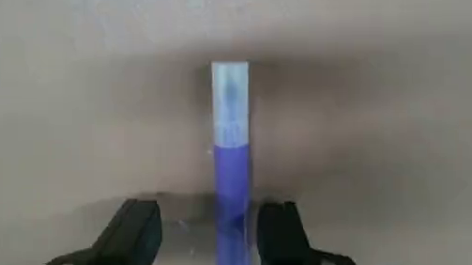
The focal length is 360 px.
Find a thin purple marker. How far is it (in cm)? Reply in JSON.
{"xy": [230, 75], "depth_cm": 15.2}
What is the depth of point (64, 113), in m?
0.17
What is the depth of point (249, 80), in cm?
15.9
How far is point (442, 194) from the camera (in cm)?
16.6
